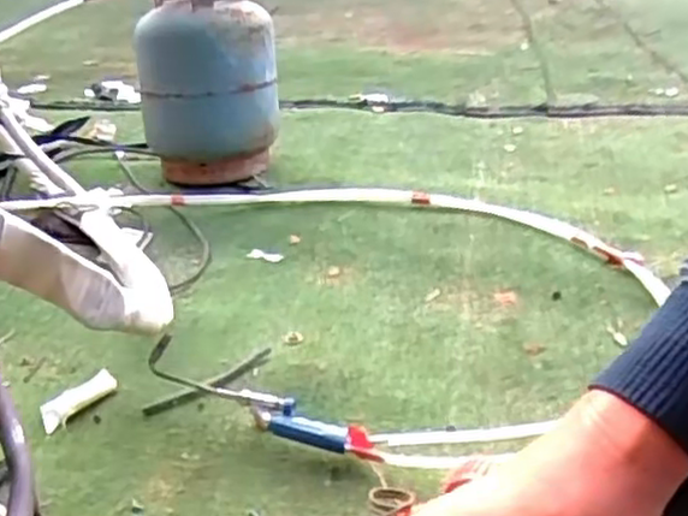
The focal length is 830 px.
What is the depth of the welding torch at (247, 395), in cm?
89.0
